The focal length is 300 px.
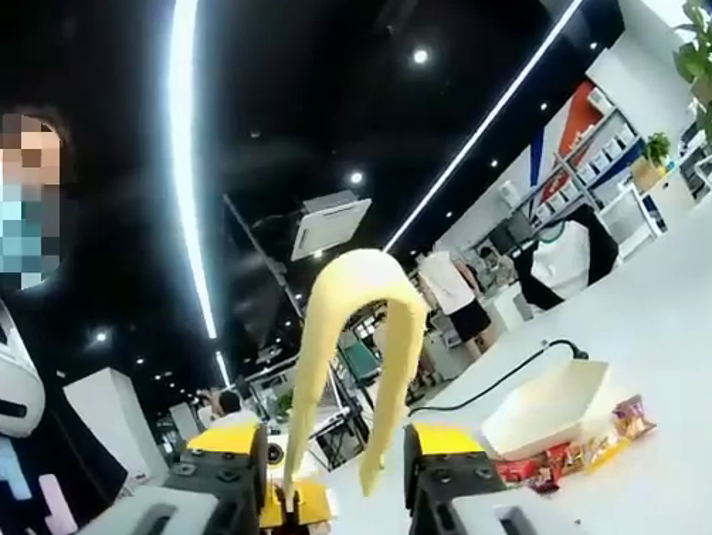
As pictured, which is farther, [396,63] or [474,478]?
[396,63]

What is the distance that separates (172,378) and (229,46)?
5.898 metres

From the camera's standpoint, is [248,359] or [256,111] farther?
[248,359]

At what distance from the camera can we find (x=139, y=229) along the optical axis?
2370 mm

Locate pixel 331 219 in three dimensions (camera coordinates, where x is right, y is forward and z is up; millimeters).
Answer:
(-282, 3412, 559)

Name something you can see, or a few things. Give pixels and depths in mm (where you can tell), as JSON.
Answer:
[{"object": "white container", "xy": [546, 406], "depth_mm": 349}, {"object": "white table", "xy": [709, 378]}]

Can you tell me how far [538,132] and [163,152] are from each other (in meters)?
5.431

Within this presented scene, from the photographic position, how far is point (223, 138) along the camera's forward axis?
2.176 metres

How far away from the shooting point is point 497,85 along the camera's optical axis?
9.994 feet

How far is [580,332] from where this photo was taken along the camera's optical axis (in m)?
0.520

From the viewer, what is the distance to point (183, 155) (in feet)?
5.952

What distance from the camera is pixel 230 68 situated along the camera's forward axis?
1.680m

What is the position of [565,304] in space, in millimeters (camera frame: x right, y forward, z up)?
(737, 855, -112)

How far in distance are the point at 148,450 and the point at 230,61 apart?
5.610m

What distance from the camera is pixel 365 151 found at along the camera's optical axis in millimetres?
3232

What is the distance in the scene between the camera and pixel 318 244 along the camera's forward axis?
12.495 feet

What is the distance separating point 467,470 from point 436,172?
4.522 meters
